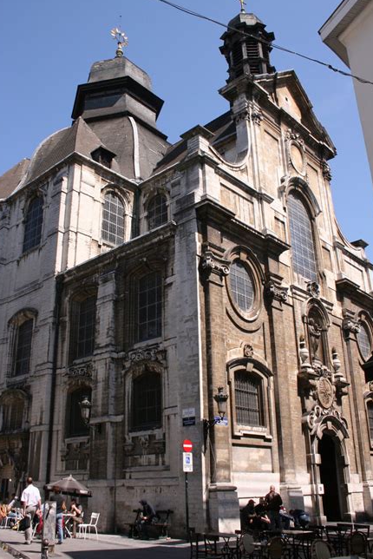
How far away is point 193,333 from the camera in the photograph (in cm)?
1617

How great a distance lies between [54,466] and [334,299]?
14.1m

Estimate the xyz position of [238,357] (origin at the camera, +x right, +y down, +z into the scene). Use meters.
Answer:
(1.66, 2.49, 17.25)

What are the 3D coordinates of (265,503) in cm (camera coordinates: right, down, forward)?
(206, 581, 1396)

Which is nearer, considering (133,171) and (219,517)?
(219,517)

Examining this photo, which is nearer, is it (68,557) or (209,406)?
(68,557)

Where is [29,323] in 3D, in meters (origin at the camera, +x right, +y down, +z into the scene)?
(-7.01, 1.96, 23.96)

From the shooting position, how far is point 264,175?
22.5 metres

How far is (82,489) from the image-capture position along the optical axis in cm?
1511

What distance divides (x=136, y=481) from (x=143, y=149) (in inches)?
742

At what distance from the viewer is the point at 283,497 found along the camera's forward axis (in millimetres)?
16888

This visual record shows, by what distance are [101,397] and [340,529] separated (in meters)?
9.29

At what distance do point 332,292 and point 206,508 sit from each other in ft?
44.0

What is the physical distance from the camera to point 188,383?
15.8 meters

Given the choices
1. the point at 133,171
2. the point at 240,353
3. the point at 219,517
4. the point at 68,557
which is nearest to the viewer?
the point at 68,557

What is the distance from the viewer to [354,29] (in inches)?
424

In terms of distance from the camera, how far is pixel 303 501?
17162 mm

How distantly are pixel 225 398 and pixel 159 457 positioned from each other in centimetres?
295

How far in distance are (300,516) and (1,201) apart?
2100 cm

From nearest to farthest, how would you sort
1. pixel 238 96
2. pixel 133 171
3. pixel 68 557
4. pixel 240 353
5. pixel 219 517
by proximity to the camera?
1. pixel 68 557
2. pixel 219 517
3. pixel 240 353
4. pixel 238 96
5. pixel 133 171

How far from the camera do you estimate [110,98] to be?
34098 mm

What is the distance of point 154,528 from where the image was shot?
14.8m

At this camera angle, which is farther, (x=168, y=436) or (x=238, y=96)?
(x=238, y=96)
